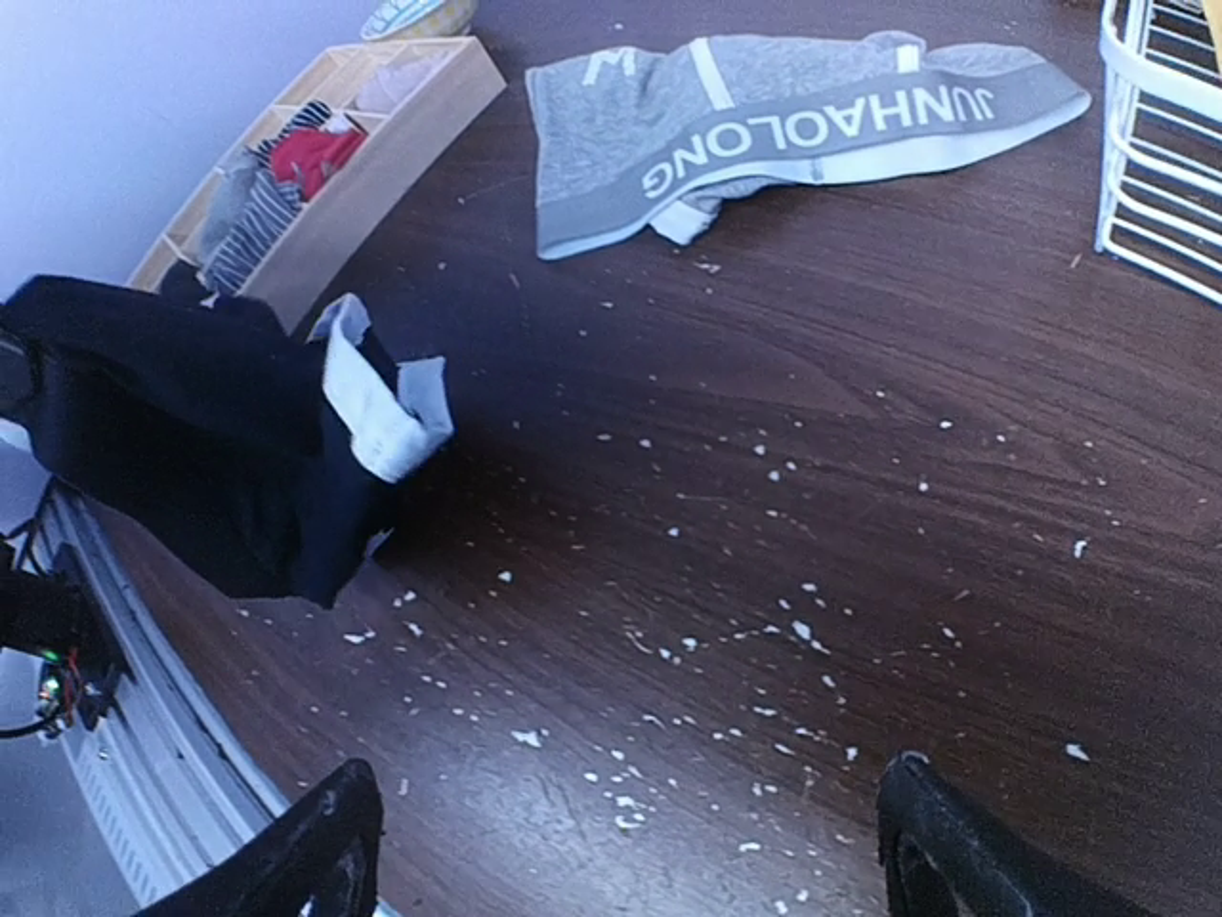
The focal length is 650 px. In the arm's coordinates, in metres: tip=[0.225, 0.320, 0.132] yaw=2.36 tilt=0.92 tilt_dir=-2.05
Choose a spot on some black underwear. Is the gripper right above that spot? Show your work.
Black underwear: pixel (210, 440)
Going straight down, the gripper lands at: (767, 770)
Offset right in the picture ≈ -0.151 m
Offset up in the picture ≈ 0.098 m
Picture right, in the arm's axes = (cos(yaw), sin(yaw)) = (cos(2.36), sin(2.36)) = (-0.710, 0.704)
Picture up, in the arm's axes = (-sin(yaw), cos(yaw)) = (-0.704, -0.710)
Move = offset right · picture right + offset up · picture up = -0.151 · (-0.710, 0.704) + 0.098 · (-0.704, -0.710) = (0.038, -0.176) m
New position = tip + move = (0.225, 0.320) + (0.038, -0.176) = (0.263, 0.144) m
Distance to move = √(0.038² + (-0.176)²) = 0.180 m
Lined up (within 0.02 m)? 0.180 ≥ 0.02, so no
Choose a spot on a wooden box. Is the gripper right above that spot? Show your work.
Wooden box: pixel (392, 172)
Going straight down, the gripper lands at: (767, 770)
Offset right in the picture ≈ -0.204 m
Offset up in the picture ≈ 0.361 m
Picture right, in the arm's axes = (cos(yaw), sin(yaw)) = (cos(2.36), sin(2.36)) = (-0.710, 0.704)
Picture up, in the arm's axes = (-sin(yaw), cos(yaw)) = (-0.704, -0.710)
Move = offset right · picture right + offset up · picture up = -0.204 · (-0.710, 0.704) + 0.361 · (-0.704, -0.710) = (-0.109, -0.400) m
New position = tip + move = (0.225, 0.320) + (-0.109, -0.400) = (0.116, -0.080) m
Distance to move = √((-0.109)² + (-0.400)²) = 0.415 m
Lined up (within 0.02 m)? 0.415 ≥ 0.02, so no
